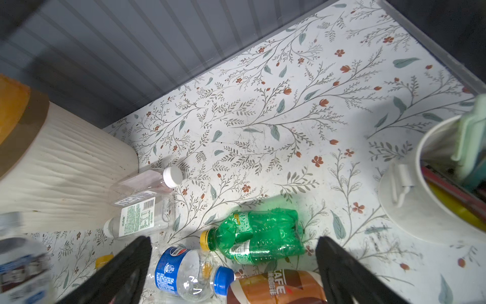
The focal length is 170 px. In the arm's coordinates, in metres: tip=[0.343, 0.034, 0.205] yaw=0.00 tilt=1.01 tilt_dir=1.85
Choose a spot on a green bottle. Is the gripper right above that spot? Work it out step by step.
Green bottle: at (258, 236)
Spot straight below the gripper: (281, 246)
Error right in the picture ≈ -0.033 m
Error up in the picture ≈ 0.010 m
Picture right, in the arm's axes = (cos(yaw), sin(yaw)) = (cos(0.00), sin(0.00)) = (1.000, 0.000)
Picture up, in the arm's axes = (-sin(yaw), cos(yaw)) = (0.000, 1.000)
Move = error right × picture right + error up × picture up = -0.033 × (1.000, 0.000) + 0.010 × (0.000, 1.000) = (-0.033, 0.010) m
New position = tip + move = (0.343, 0.034) + (-0.033, 0.010) = (0.310, 0.044) m
Length of the move = √((-0.033)² + 0.010²) = 0.034 m
Lined up (within 0.02 m)? 0.034 ≥ 0.02, so no
